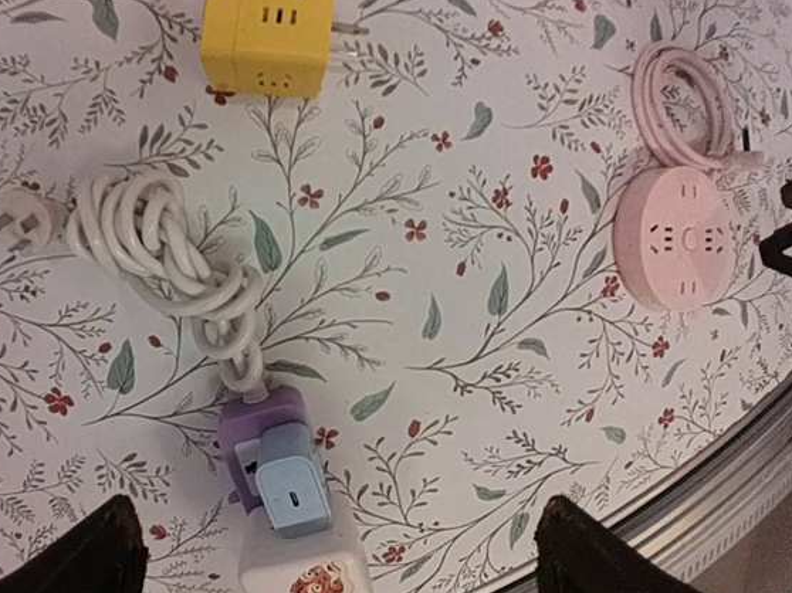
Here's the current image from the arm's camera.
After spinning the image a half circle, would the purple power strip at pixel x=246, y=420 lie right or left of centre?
right
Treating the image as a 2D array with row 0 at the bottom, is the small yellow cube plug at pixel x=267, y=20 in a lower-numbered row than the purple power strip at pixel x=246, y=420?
no
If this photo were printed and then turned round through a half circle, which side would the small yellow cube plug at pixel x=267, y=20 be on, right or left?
right
